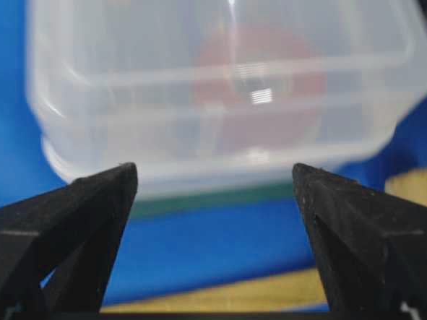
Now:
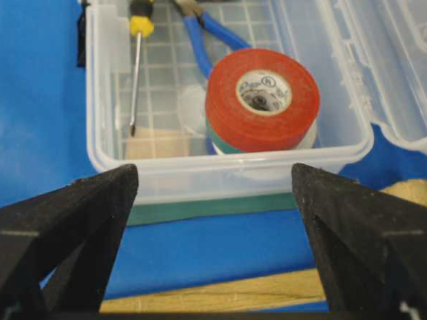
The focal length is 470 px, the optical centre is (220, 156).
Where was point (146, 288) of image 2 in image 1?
[136, 291]
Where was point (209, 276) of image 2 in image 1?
[204, 276]
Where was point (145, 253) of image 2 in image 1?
[134, 252]
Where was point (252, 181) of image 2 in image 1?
[250, 175]
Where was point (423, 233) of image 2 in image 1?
on the gripper
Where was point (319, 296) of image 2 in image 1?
[319, 299]
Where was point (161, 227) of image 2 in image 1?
[151, 223]
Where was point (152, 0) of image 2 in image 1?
out of view
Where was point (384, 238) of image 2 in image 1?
on the gripper
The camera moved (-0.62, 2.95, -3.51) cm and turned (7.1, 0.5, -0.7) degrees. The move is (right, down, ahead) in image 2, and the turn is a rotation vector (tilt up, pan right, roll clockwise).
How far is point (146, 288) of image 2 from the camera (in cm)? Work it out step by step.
Same point in image 1: (136, 291)
Lens distortion: small
Without the rotation = (136, 291) rotated by (-7.1, -0.5, 0.7) degrees = (126, 356)
Parallax in y = 356 - 288 = 68 px
Pixels from centre = 356 - 156 = 200 px
Depth = (focal length × move down - pixels from centre × move ahead) / parallax = (470 × 2.95 - 200 × (-3.51)) / 68 = (1386.5 - (-702)) / 68 = 2088.5 / 68 = 30.7 cm
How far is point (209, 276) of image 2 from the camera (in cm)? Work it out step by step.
Same point in image 1: (204, 276)
Lens distortion: small
Without the rotation = (204, 276) rotated by (-7.1, -0.5, 0.7) degrees = (197, 340)
Parallax in y = 340 - 276 = 64 px
Pixels from centre = 340 - 156 = 184 px
Depth = (focal length × move down - pixels from centre × move ahead) / parallax = (470 × 2.95 - 184 × (-3.51)) / 64 = (1386.5 - (-645.84)) / 64 = 2032.34 / 64 = 31.8 cm
